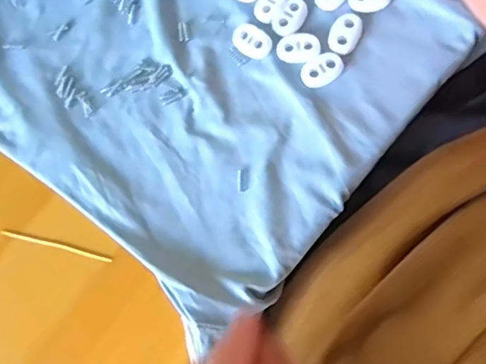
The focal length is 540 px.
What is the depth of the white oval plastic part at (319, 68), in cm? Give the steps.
Opposite edges: (303, 83), (341, 58)
True size ≈ 2.4 cm
Size in pixels = √((341 - 303)² + (83 - 58)²) = 45 px
Distance = focal length · true size / size in pixels = 540 · 2.4 / 45 = 28.8 cm
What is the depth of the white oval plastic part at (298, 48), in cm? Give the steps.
Opposite edges: (276, 48), (321, 48)
True size ≈ 2.3 cm
Size in pixels = 321 - 276 = 45 px
Distance = focal length · true size / size in pixels = 540 · 2.3 / 45 = 27.6 cm
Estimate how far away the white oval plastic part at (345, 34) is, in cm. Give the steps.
Opposite edges: (345, 14), (345, 55)
True size ≈ 2.2 cm
Size in pixels = 55 - 14 = 41 px
Distance = focal length · true size / size in pixels = 540 · 2.2 / 41 = 29.0 cm
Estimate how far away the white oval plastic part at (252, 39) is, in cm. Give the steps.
Opposite edges: (235, 28), (268, 54)
True size ≈ 2.2 cm
Size in pixels = √((268 - 235)² + (54 - 28)²) = 42 px
Distance = focal length · true size / size in pixels = 540 · 2.2 / 42 = 28.3 cm
